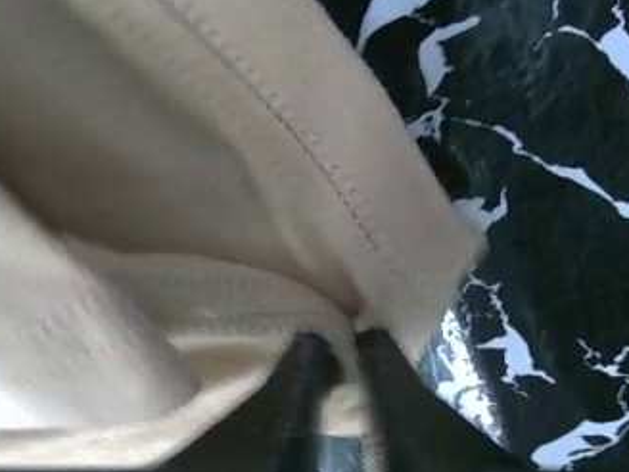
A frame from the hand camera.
<question>how far is the tan cloth at <89, 25> off the gripper centerline, left or right?
1. left by 36 millimeters
2. right by 36 millimeters</question>
<answer>1</answer>
<question>Distance the end effector must still advance to come level with the tan cloth at <89, 25>?</question>
<answer>12 millimeters</answer>
